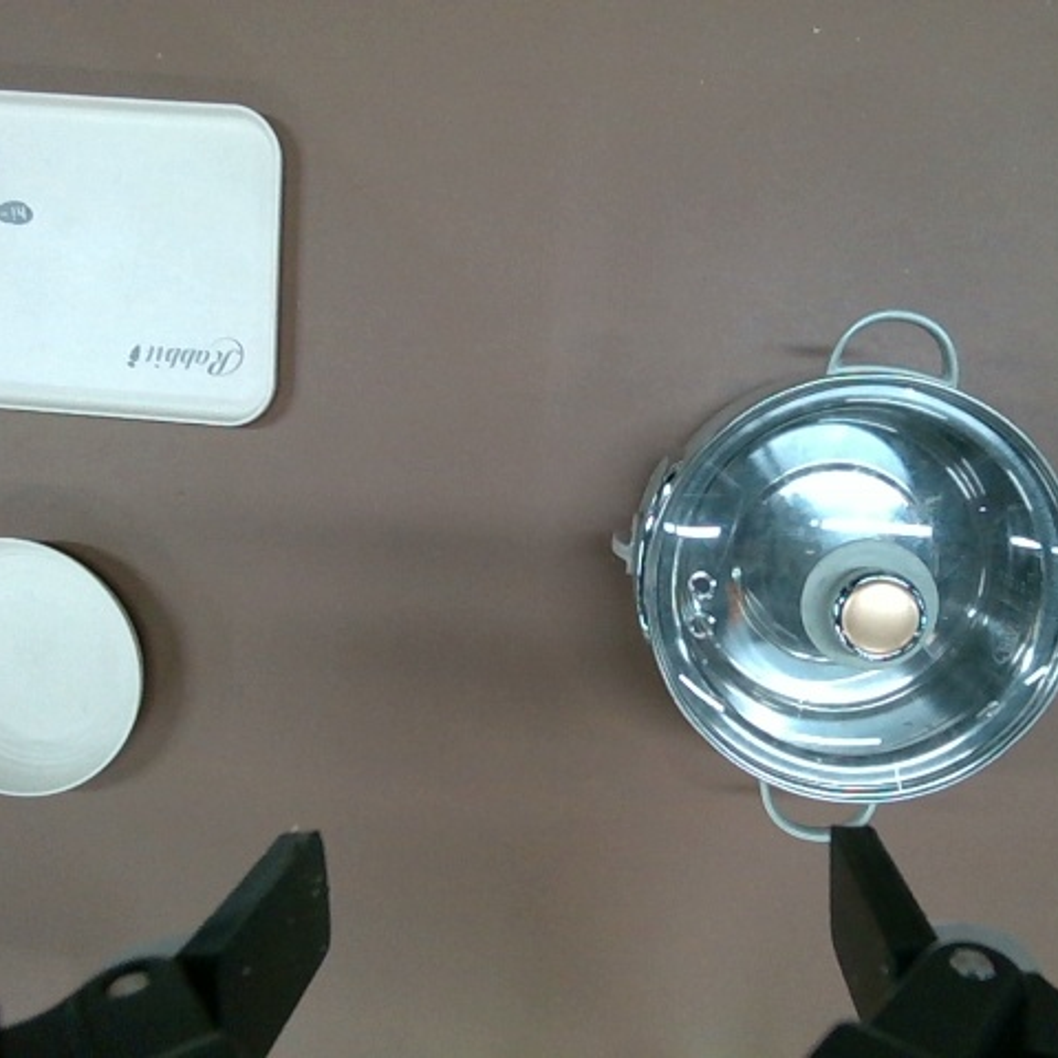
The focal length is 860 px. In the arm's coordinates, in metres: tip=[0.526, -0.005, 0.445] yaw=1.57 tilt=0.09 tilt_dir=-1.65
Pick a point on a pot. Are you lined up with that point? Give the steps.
Pot: pixel (867, 587)
Going straight down, the gripper lands at: (664, 573)
Offset right in the image ~ 0.103 m
Offset up in the image ~ 0.002 m
Image right, in the arm's axes = (cos(yaw), sin(yaw)) = (cos(1.57), sin(1.57)) = (0.001, 1.000)
Image up, in the arm's axes = (-sin(yaw), cos(yaw)) = (-1.000, 0.001)
Move = offset right * image right + offset up * image up = 0.103 * (0.001, 1.000) + 0.002 * (-1.000, 0.001) = (-0.002, 0.103) m
Target = tip + move = (0.526, -0.005) + (-0.002, 0.103) = (0.524, 0.098) m
Distance to move = sqrt((-0.002)**2 + 0.103**2) = 0.103 m
Lined up (within 0.02 m)? 0.103 >= 0.02, so no
